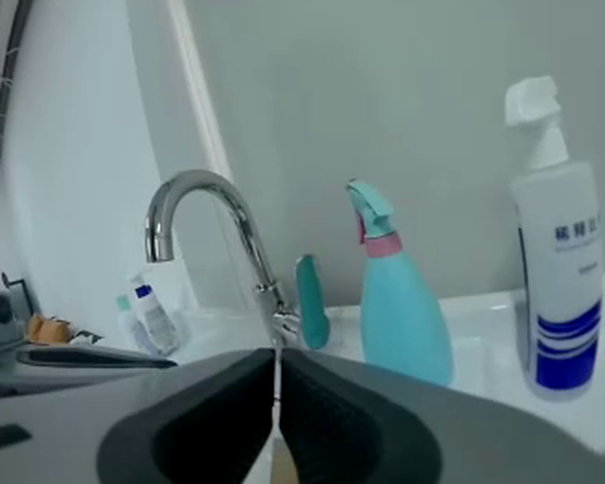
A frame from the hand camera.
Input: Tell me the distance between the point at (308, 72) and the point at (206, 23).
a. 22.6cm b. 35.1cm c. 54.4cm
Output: b
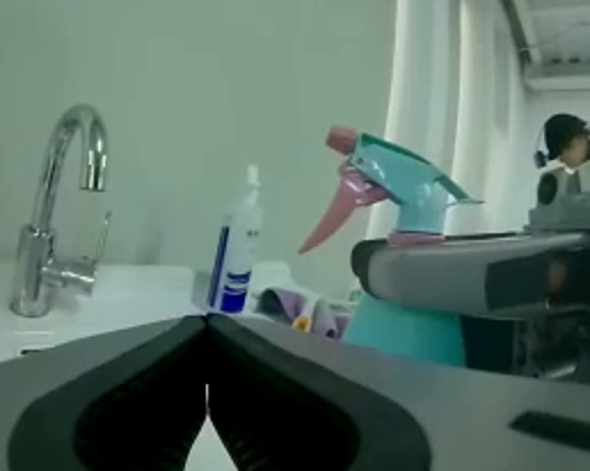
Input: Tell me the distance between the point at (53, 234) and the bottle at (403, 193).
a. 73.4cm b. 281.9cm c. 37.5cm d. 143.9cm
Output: c
